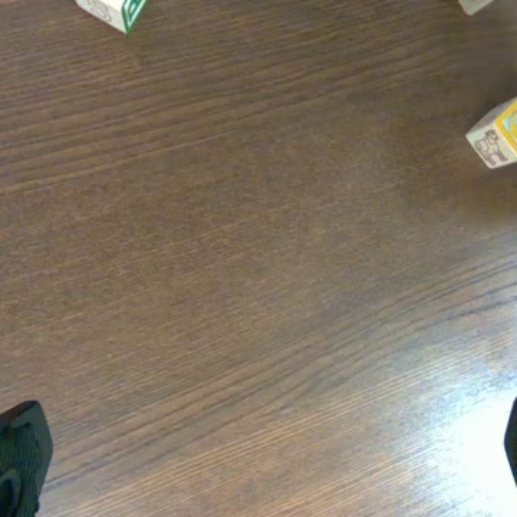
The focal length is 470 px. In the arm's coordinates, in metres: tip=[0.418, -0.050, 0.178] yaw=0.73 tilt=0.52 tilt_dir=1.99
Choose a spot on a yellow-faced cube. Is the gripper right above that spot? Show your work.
Yellow-faced cube: at (507, 134)
Where the gripper would land: (226, 327)
Offset right in the picture: about 0.169 m
Offset up in the picture: about 0.118 m
Picture right, in the arm's axes = (cos(yaw), sin(yaw)) = (cos(0.73), sin(0.73)) = (0.745, 0.667)
Picture up, in the arm's axes = (-sin(yaw), cos(yaw)) = (-0.667, 0.745)
Move = offset right * picture right + offset up * picture up = 0.169 * (0.745, 0.667) + 0.118 * (-0.667, 0.745) = (0.047, 0.201) m
Goal = tip + move = (0.418, -0.050) + (0.047, 0.201) = (0.465, 0.151) m
Distance to move = sqrt(0.047^2 + 0.201^2) = 0.206 m
Lined up (within 0.02 m)? 0.206 >= 0.02, so no
